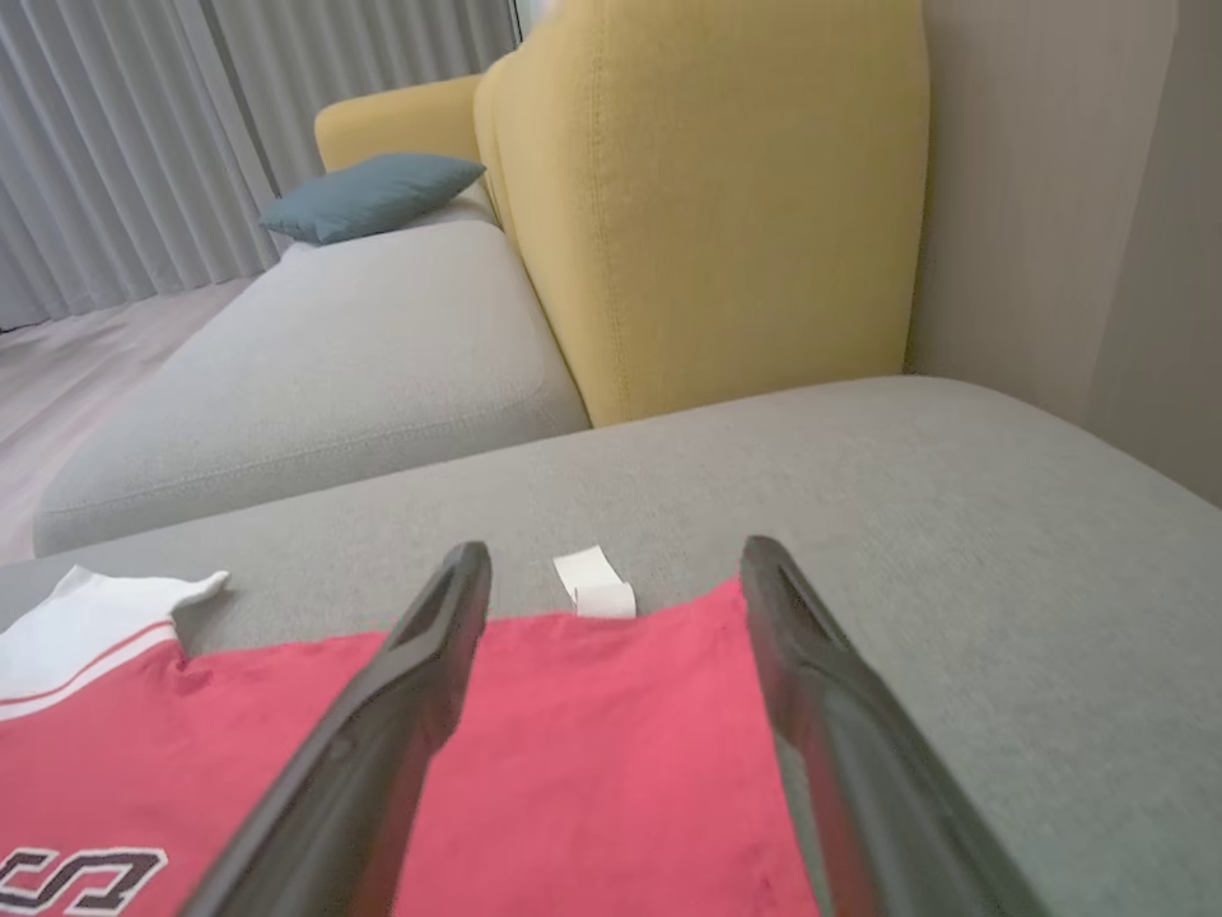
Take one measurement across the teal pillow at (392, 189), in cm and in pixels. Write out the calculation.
Real span: about 55.5 cm
Opposite edges: (271, 230), (474, 163)
Apparent span = sqrt((474 - 271)^2 + (230 - 163)^2) = 214 px
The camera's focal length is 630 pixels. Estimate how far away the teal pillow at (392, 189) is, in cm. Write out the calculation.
Distance from the camera = focal length * real span / apparent span = 630 * 55.5 / 214 = 163.4 cm
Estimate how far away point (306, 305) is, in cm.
93.5
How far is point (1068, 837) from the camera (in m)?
0.185
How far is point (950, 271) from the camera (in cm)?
54.0
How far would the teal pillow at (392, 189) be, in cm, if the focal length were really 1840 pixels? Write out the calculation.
Distance from the camera = focal length * real span / apparent span = 1840 * 55.5 / 214 = 477.2 cm
